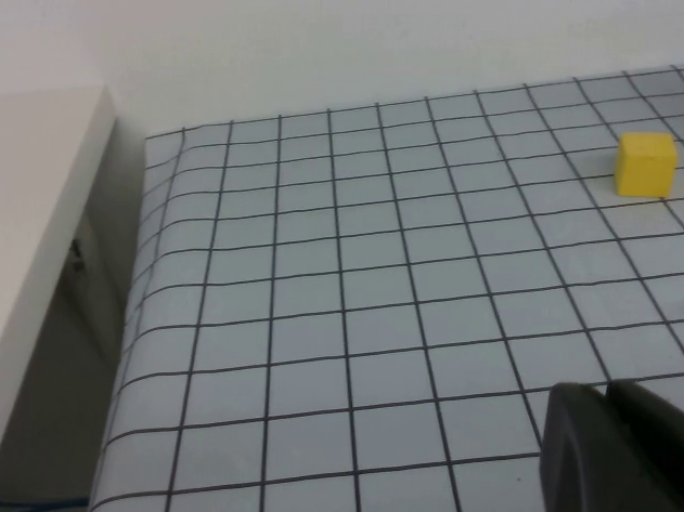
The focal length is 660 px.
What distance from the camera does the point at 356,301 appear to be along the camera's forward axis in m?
0.50

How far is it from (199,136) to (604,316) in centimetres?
46.9

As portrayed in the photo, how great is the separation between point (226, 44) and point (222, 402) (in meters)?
0.43

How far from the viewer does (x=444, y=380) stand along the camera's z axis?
432 millimetres

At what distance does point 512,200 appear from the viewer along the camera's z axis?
0.58 meters

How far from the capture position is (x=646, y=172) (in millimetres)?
553

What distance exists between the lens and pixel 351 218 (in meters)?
0.59

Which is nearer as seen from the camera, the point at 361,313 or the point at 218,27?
the point at 361,313

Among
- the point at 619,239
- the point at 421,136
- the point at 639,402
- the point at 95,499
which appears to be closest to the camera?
the point at 639,402

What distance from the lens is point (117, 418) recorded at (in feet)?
1.45

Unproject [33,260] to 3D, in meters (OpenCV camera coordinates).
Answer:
(-0.241, 0.003, 0.521)

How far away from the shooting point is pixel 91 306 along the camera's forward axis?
2.577 feet

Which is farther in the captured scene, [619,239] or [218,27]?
[218,27]

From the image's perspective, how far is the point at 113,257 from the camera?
877 mm

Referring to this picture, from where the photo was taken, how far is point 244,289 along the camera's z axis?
20.62 inches

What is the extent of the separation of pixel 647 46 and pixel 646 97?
68 millimetres

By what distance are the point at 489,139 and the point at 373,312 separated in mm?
269

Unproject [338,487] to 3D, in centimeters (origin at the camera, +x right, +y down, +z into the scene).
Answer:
(-0.2, 13.4, 38.0)

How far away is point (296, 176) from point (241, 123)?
14.3cm

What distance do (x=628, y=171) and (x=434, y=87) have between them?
263mm

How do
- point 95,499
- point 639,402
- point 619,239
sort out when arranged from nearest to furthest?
point 639,402 → point 95,499 → point 619,239

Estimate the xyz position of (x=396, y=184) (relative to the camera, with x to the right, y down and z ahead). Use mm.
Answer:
(51, -67, 621)
